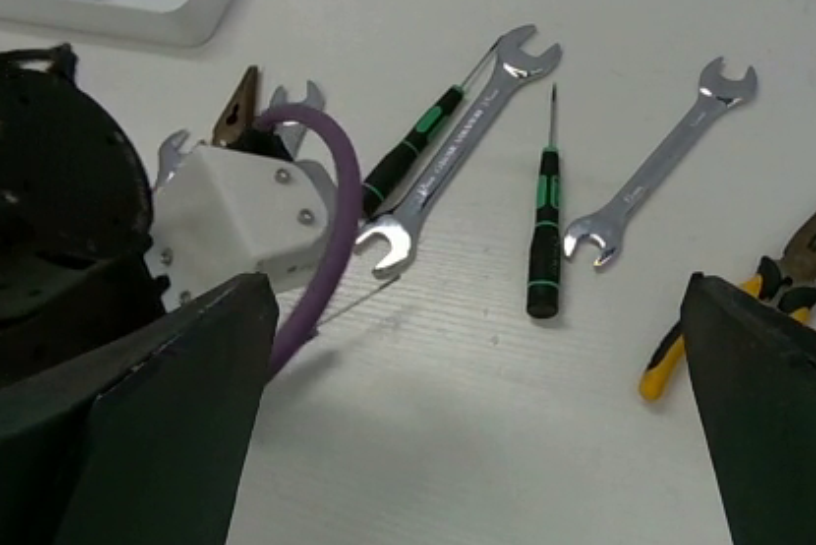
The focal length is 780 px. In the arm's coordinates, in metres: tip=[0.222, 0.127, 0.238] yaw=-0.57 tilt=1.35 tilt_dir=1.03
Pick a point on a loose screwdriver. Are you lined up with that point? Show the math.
Loose screwdriver: pixel (541, 233)
Spot straight below the gripper: (552, 475)
Offset right in the image ≈ 0.000 m
Offset up in the image ≈ 0.118 m
Image right, in the arm's axes = (cos(yaw), sin(yaw)) = (cos(-0.57), sin(-0.57)) = (0.842, -0.540)
Image up, in the arm's axes = (-sin(yaw), cos(yaw)) = (0.540, 0.842)
Move = offset right · image right + offset up · image up = 0.000 · (0.842, -0.540) + 0.118 · (0.540, 0.842) = (0.064, 0.099) m
Goal = tip + move = (0.222, 0.127) + (0.064, 0.099) = (0.286, 0.226) m
Distance to move = √(0.064² + 0.099²) = 0.118 m
Lined up (within 0.02 m)? 0.118 ≥ 0.02, so no
